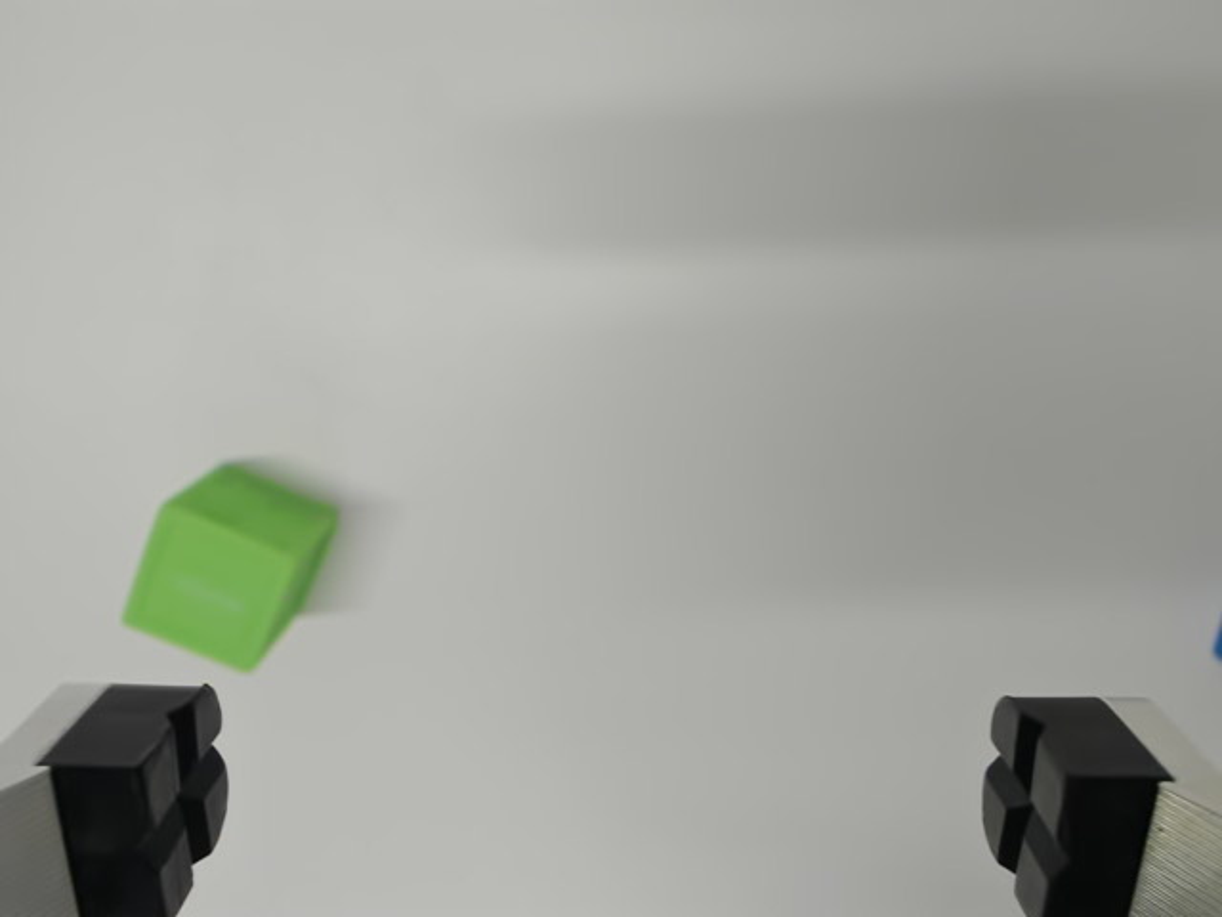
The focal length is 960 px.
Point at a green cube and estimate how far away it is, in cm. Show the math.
Pixel: (239, 543)
Endpoints: (192, 649), (266, 477)
Size in pixels = √((266 − 192)² + (649 − 477)²) = 187 px
True size ≈ 7.7 cm
Distance = focal length × true size ÷ size in pixels = 960 × 7.7 ÷ 187 = 39.5 cm
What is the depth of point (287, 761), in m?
0.46
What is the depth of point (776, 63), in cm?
36.4
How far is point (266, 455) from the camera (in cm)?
41.4
